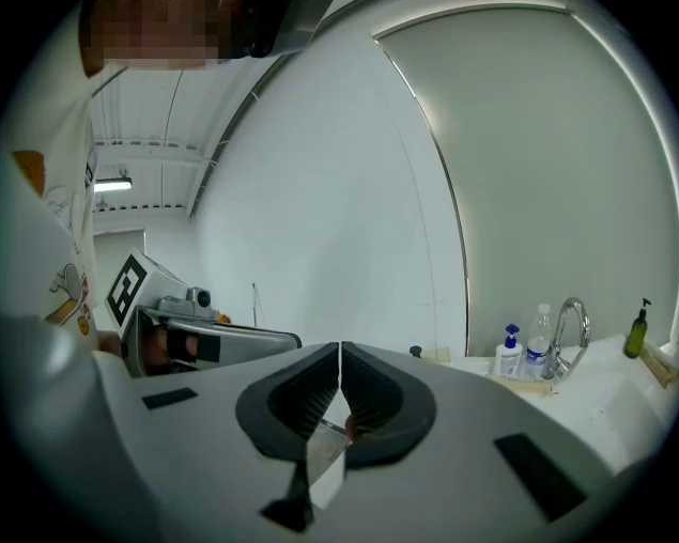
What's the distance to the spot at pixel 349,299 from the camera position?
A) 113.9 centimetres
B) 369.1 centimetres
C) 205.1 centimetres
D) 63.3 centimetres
D
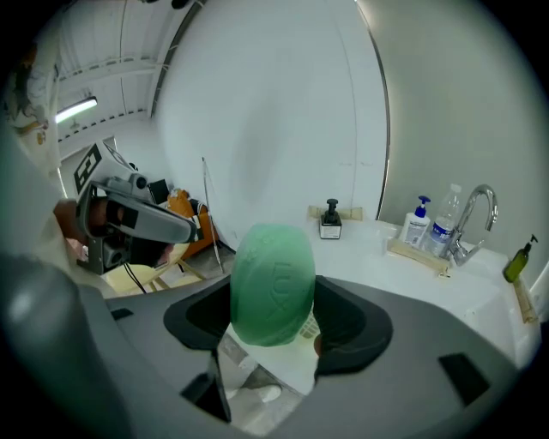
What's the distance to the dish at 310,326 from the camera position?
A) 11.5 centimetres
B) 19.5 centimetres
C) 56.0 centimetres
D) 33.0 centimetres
B
